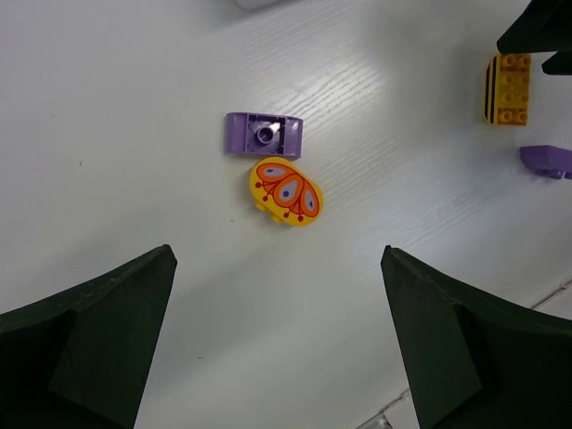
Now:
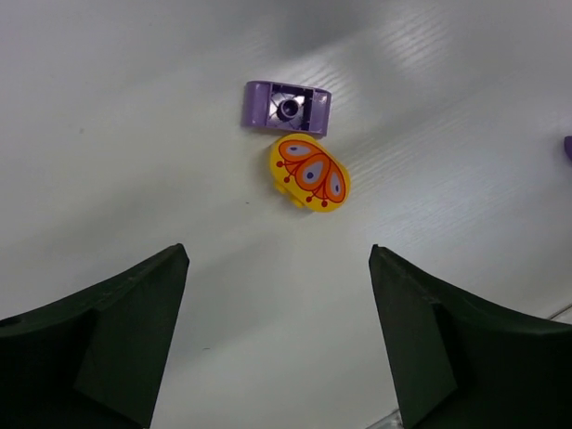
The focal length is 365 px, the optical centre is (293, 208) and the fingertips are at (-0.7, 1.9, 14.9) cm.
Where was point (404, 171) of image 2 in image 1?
[373, 185]
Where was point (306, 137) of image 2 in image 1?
[281, 160]
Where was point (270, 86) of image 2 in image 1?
[247, 117]
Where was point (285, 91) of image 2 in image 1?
[261, 120]
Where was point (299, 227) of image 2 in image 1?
[280, 241]
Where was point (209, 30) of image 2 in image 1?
[190, 70]
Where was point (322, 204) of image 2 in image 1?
[298, 219]
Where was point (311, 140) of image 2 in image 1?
[285, 162]
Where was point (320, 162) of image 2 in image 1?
[295, 182]
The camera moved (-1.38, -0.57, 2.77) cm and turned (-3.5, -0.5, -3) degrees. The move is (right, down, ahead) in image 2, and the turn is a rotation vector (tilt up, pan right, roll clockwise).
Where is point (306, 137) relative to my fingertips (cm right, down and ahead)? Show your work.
Same point in image 1: (281, 160)
Lens distortion: small
Corrected for the turn = (281, 160) rotated by (3.5, 0.5, 3) degrees = (287, 137)
Disparity in x = 287 - 306 = -19 px
Pixels from centre = 287 - 293 = -6 px
Depth = (focal length * move right - pixels from centre * move ahead) / disparity = (365 * (-1.38) - (-6) * 2.77) / (-19) = (-503.7 - (-16.62)) / (-19) = -487.08 / (-19) = 25.6 cm
Right of the camera = (x - centre x) * depth / focal length = (306 - 293) * 25.6 / 365 = 0.9 cm
Down from the camera = (y - centre y) * depth / focal length = (137 - 208) * 25.6 / 365 = -5.0 cm
Offset = (right, down, depth) - fingertips = (0.9, -5.0, 25.6) - (-0.7, 1.9, 14.9) = (1.6, -6.9, 10.7) cm
Would closing now pinch that exact spot? no
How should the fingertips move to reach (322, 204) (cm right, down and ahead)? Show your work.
Same point in image 1: (298, 219)
Lens distortion: small
Corrected for the turn = (298, 219) rotated by (3.5, 0.5, 3) degrees = (301, 197)
Disparity in x = 301 - 322 = -21 px
Pixels from centre = 301 - 293 = 8 px
Depth = (focal length * move right - pixels from centre * move ahead) / disparity = (365 * (-1.38) - 8 * 2.77) / (-21) = (-503.7 - 22.16) / (-21) = -525.86 / (-21) = 25.0 cm
Right of the camera = (x - centre x) * depth / focal length = (322 - 293) * 25.0 / 365 = 2.0 cm
Down from the camera = (y - centre y) * depth / focal length = (204 - 208) * 25.0 / 365 = -0.3 cm
Offset = (right, down, depth) - fingertips = (2.0, -0.3, 25.0) - (-0.7, 1.9, 14.9) = (2.7, -2.2, 10.1) cm
Would closing now pinch that exact spot? no
